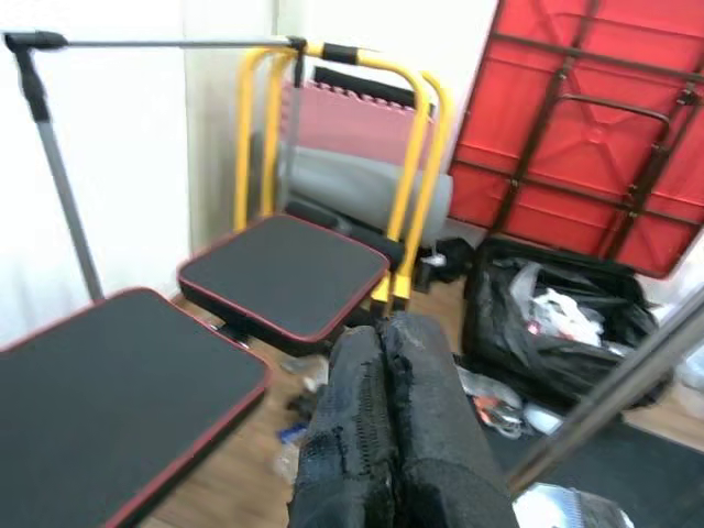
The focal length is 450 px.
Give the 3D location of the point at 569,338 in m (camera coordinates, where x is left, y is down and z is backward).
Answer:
(-0.573, 0.213, -1.212)

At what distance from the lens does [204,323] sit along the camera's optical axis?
62.2 cm

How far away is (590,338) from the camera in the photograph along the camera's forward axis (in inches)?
47.18

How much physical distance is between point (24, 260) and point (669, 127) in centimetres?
166.3

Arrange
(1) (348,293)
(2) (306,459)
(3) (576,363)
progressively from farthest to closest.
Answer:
(3) (576,363), (1) (348,293), (2) (306,459)

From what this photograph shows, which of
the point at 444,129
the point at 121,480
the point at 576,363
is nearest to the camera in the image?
the point at 121,480

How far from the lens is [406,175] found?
1344 mm

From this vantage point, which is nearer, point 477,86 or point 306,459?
point 306,459

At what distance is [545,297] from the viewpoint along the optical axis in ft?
4.260

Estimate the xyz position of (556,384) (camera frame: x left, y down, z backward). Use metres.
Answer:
(-0.480, 0.303, -1.084)

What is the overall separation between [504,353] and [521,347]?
0.046 metres

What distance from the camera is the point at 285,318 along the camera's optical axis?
2.219 ft

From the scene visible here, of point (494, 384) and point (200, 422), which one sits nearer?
point (200, 422)

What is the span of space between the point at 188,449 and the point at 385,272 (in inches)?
18.48

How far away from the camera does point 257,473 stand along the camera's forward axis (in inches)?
35.63

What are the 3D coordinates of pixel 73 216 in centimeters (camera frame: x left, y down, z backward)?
(45.5, -6.9, -70.6)

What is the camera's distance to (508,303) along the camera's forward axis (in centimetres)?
115.4

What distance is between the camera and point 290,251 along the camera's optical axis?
0.837m

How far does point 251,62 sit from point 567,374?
117.2 centimetres

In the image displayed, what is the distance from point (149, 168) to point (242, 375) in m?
0.669

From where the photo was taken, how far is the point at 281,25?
1592 mm

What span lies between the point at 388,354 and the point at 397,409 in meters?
0.014

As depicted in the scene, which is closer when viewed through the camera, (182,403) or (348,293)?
(182,403)
